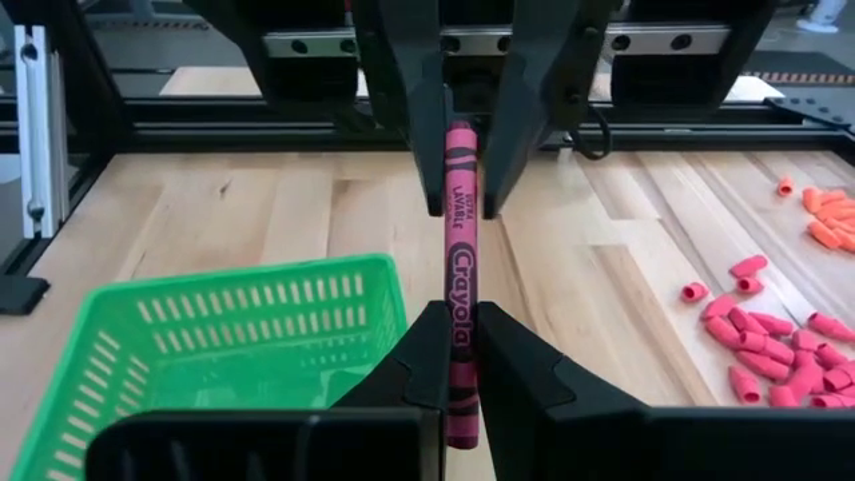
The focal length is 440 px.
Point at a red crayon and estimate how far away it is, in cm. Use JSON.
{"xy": [461, 139], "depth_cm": 11.2}
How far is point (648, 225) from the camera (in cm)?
36.0
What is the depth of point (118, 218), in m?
0.328
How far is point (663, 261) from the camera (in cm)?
33.0
